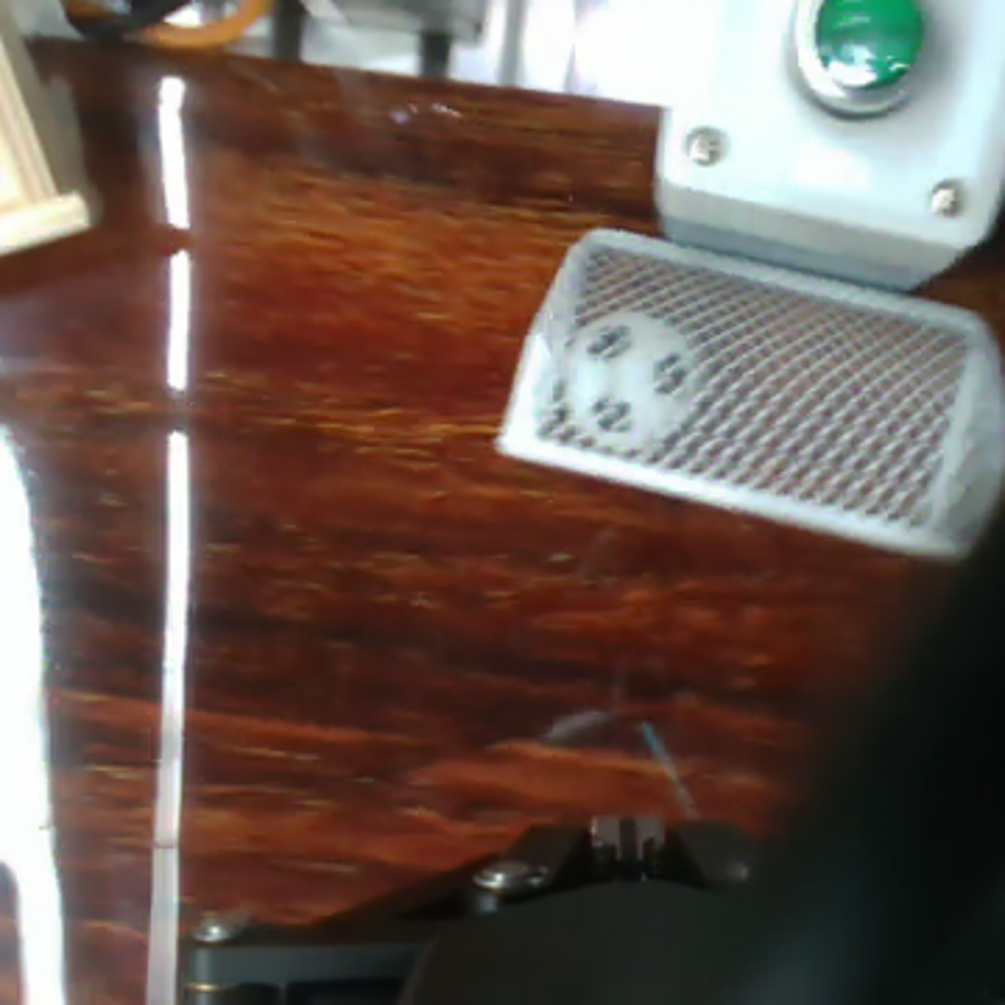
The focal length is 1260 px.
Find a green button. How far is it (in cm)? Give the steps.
Position in the image: (880, 65)
Edge pixels: (816, 44), (922, 44)
Size in pixels = 922 - 816 = 106 px
True size: about 2.1 cm
Depth = focal length * true size / size in pixels = 1260 * 2.1 / 106 = 25.0 cm
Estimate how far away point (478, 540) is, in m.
0.341
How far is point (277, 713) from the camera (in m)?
0.343
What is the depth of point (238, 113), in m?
0.337
